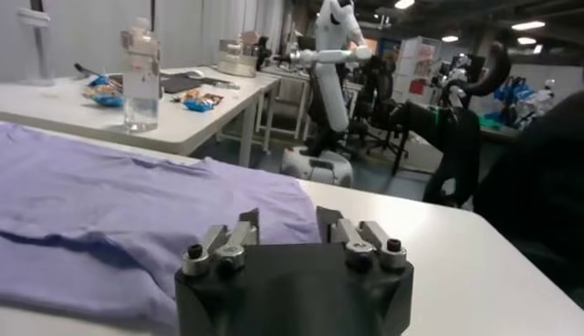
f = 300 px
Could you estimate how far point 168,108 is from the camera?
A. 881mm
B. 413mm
A.
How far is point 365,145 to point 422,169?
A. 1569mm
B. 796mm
B.
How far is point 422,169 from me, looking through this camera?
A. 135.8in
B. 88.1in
A.
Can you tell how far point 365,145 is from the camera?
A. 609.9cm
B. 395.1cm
B.
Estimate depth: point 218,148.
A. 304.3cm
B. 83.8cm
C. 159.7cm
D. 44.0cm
A.
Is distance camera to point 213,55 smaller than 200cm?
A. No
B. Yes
A.
